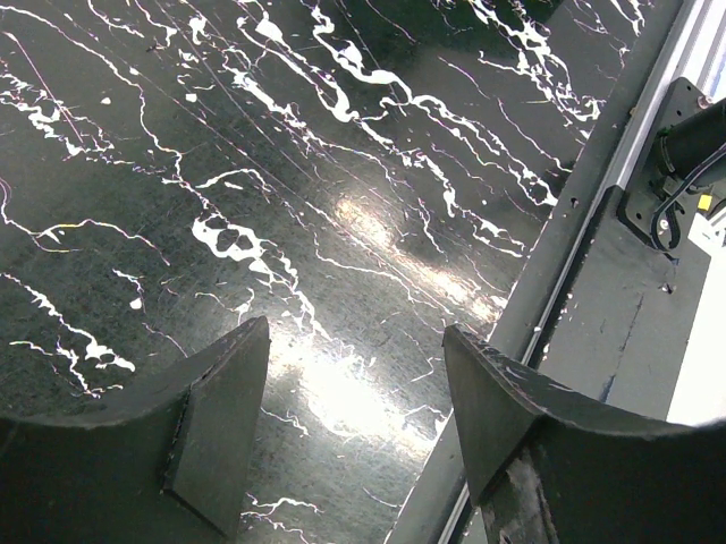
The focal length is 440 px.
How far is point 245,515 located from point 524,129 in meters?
0.348

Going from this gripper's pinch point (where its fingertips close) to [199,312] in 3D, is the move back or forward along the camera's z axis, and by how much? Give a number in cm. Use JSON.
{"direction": "forward", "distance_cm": 10.5}

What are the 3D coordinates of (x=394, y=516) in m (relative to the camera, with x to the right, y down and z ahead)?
(0.018, 0.144, 0.263)

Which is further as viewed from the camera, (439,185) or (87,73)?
(439,185)

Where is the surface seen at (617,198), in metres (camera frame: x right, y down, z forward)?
(0.222, -0.068, 0.386)

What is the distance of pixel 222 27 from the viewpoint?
0.301m

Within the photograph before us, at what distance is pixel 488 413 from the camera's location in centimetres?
9.9

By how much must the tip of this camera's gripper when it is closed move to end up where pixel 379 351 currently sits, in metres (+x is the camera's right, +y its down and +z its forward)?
(0.011, 0.029, 0.135)

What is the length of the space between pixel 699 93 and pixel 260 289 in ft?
1.593

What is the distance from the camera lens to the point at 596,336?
0.341 metres

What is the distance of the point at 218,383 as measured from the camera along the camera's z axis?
0.096m

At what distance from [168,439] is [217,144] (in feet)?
0.800

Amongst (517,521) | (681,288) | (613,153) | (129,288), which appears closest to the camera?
(517,521)

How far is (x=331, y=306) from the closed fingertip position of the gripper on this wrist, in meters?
0.133

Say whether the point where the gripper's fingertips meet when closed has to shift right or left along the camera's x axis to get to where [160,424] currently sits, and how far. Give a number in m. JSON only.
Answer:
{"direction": "left", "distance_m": 0.030}

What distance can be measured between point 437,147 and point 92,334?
0.259 meters

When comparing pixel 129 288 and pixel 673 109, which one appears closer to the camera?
pixel 129 288

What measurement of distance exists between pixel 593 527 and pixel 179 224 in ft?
0.836

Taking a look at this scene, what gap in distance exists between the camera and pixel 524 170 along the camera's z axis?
0.360 m

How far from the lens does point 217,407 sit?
0.095 meters

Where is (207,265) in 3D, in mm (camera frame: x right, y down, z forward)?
(-93, -6, 261)

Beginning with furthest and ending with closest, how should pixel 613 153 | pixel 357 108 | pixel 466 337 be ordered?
pixel 613 153 > pixel 357 108 > pixel 466 337

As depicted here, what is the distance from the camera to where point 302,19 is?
12.73 inches

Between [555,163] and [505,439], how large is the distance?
340 mm

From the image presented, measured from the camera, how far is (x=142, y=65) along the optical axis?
277 mm

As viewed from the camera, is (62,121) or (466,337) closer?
(466,337)

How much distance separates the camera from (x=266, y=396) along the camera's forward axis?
0.255 m
